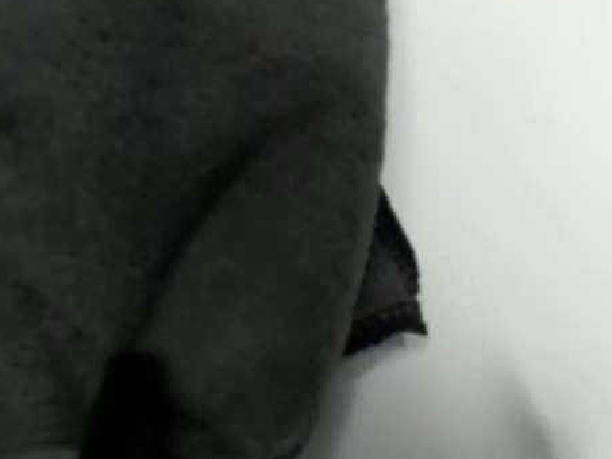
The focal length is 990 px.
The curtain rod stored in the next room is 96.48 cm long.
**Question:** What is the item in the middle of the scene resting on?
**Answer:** It appears to be on a white surface.

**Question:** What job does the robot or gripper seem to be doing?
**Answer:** It seems to be handling or folding a piece of cloth.

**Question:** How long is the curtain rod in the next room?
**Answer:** 96.48 cm

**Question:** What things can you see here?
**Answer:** A dark grey piece of fabric with a stitched edge, a plain white surface, and a blurry black shape at the bottom edge.

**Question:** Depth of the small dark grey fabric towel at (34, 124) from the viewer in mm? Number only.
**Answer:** 161

